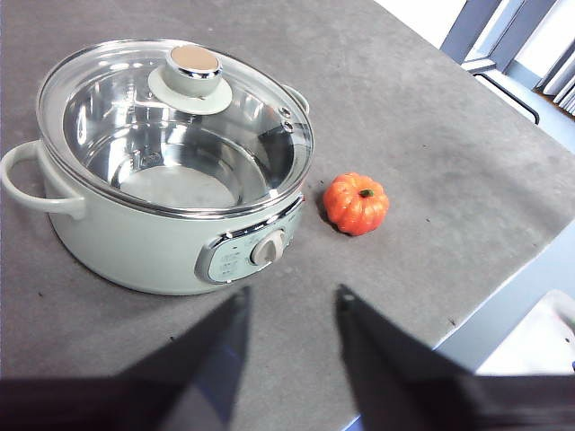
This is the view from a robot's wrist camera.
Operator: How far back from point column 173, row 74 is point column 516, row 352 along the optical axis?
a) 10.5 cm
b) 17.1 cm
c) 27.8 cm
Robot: b)
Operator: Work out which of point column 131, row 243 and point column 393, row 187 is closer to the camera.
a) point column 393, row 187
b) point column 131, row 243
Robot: b)
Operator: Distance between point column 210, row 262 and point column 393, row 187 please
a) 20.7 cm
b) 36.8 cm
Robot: b)
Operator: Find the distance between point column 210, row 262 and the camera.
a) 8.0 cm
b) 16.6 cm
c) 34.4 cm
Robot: c)
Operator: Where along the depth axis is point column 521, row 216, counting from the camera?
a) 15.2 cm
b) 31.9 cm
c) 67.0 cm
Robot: c)
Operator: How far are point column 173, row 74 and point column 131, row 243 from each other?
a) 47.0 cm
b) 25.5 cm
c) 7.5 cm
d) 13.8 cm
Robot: d)
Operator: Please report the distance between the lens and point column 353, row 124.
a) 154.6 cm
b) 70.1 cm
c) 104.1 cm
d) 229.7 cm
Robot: b)
